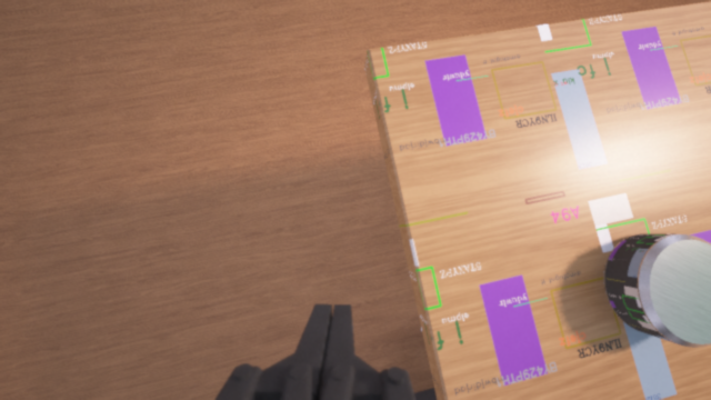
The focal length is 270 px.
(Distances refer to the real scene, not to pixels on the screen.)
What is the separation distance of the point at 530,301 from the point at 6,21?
1765 mm

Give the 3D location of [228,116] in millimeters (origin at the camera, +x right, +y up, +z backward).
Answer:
(-473, 312, -1005)

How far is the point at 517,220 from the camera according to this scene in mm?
237

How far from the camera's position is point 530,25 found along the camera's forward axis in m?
1.148

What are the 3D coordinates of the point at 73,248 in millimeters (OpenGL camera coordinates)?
(-952, -163, -914)

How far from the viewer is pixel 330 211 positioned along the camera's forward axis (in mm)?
994

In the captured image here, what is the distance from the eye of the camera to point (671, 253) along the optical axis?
20.7 centimetres

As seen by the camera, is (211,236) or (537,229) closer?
(537,229)

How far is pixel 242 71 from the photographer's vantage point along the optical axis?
1.028m

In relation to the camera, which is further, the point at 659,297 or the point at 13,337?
the point at 13,337

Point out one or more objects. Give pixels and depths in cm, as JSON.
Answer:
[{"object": "can", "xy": [662, 287], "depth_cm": 20.3}]

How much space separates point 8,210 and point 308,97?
42.77 inches

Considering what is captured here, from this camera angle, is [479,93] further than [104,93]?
No

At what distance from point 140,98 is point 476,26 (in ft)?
4.408

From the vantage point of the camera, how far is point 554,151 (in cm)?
24.7

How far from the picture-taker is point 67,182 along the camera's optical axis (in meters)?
0.935

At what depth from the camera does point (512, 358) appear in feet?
0.732

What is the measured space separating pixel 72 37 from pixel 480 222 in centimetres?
150.9
